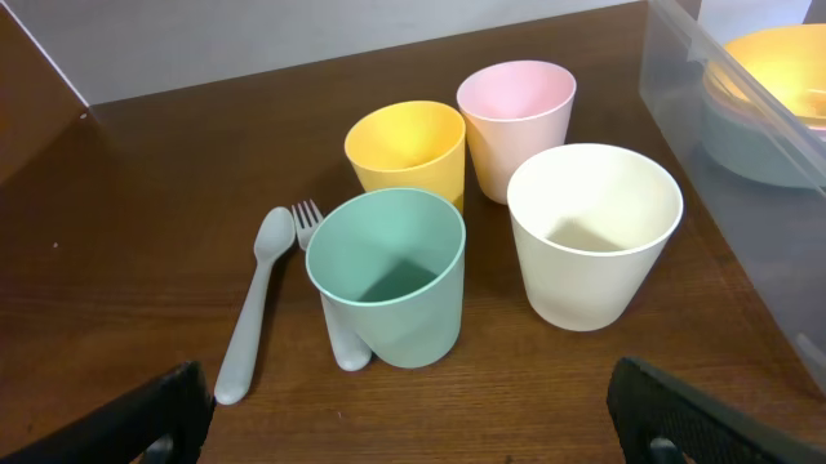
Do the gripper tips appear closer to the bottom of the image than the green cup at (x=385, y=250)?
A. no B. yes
B.
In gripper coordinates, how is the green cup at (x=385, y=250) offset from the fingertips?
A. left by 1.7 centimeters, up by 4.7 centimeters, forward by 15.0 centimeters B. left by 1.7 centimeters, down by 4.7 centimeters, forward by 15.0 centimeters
B.
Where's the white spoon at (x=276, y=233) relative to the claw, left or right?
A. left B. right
A.
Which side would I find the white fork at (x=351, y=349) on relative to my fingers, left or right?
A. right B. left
B.
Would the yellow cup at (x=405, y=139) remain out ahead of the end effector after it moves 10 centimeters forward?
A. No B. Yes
B.
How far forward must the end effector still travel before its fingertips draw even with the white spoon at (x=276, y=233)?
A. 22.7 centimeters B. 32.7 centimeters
A.
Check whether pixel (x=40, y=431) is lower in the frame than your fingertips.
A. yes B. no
A.
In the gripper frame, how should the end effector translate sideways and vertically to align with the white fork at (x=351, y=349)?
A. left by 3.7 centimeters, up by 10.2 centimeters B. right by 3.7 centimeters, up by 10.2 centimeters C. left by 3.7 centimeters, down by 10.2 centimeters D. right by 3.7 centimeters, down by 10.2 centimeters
C.
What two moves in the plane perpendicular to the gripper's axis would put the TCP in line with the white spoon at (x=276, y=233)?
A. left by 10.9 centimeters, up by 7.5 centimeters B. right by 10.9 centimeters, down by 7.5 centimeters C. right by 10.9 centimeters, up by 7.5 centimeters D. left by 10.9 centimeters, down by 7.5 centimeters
D.
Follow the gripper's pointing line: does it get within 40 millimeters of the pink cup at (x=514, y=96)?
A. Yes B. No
B.
